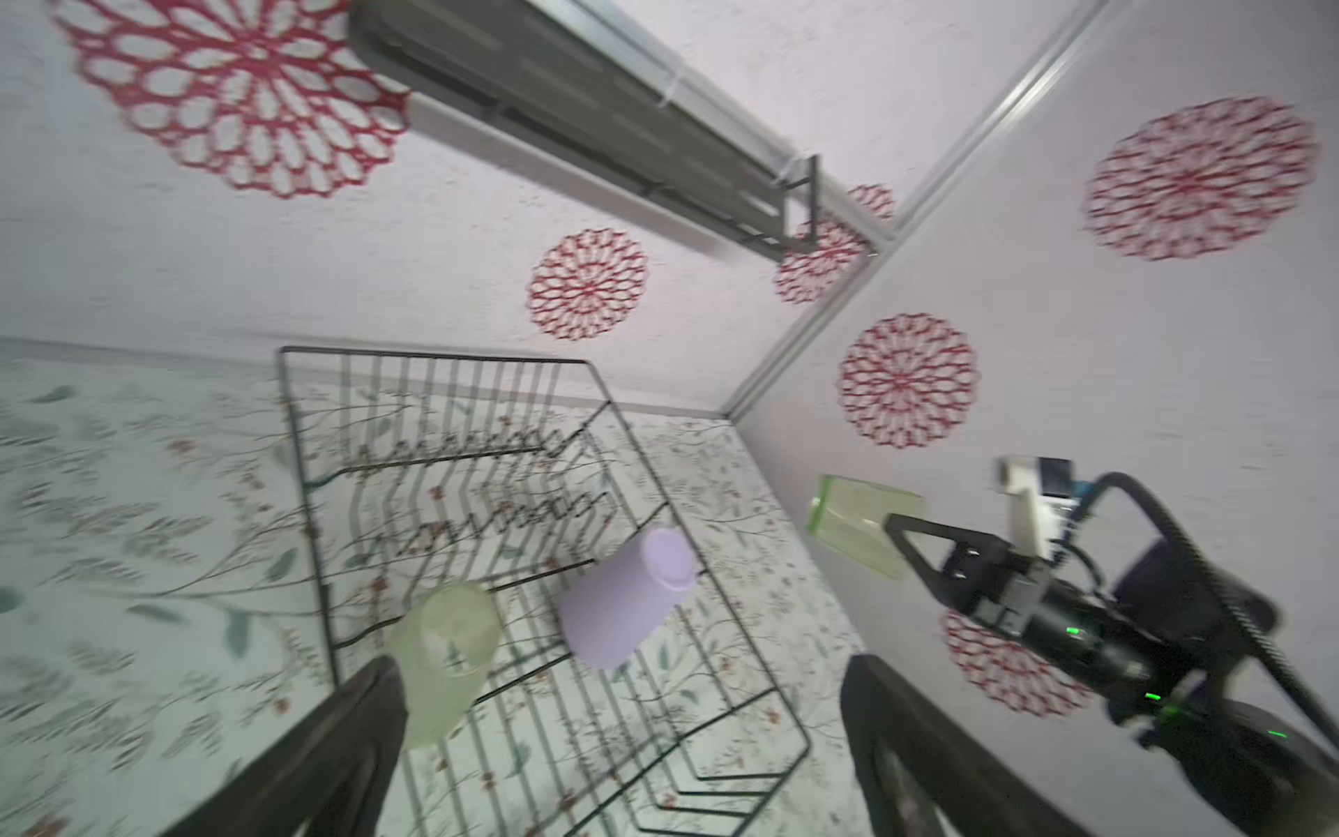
<question>Compared with 10 centimeters, is the frosted cup at 621,600 narrower?</question>
<answer>Yes</answer>
<question>In image coordinates, must the rack at 476,469 move up or down to reach the frosted cup at 621,600?</question>
<answer>Down</answer>
